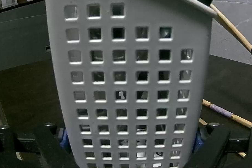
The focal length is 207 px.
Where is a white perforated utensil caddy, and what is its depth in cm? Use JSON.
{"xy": [129, 68], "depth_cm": 8.5}
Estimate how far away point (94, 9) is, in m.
0.079
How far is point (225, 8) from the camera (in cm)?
45.4
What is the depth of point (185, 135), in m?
0.097
